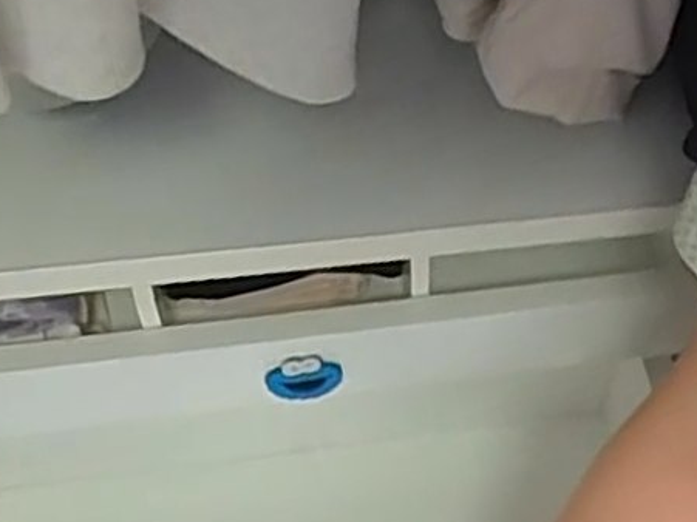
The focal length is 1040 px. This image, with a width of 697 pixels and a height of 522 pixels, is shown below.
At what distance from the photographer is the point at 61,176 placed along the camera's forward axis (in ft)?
1.490

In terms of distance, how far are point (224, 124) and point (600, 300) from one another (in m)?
0.210

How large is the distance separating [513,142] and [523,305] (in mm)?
84

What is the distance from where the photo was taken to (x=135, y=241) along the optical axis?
1.562ft

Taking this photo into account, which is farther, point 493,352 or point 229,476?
point 229,476

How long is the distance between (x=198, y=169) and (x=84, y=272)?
6.9 centimetres

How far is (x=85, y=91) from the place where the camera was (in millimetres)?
303

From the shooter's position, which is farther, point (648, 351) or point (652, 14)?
point (648, 351)

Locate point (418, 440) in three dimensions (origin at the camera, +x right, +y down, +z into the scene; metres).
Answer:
(0.049, 0.126, 0.722)

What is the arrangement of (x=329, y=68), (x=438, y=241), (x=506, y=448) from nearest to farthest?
(x=329, y=68), (x=438, y=241), (x=506, y=448)

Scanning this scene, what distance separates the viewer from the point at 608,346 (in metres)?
0.557

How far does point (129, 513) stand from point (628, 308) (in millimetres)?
397

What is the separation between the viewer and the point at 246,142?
1.541ft

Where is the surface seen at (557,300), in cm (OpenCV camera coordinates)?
(10.6, 2.0, 52.2)

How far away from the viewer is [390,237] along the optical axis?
44.4cm

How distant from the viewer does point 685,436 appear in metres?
0.399

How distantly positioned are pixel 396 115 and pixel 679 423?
0.624 feet

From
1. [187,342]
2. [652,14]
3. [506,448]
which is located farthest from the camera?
[506,448]

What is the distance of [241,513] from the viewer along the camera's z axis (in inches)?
29.89

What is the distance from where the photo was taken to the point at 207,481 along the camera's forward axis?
743mm

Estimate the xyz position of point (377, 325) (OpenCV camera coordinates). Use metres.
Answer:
(0.015, 0.032, 0.515)

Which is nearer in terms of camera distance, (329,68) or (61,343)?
(329,68)

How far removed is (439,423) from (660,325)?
207 millimetres
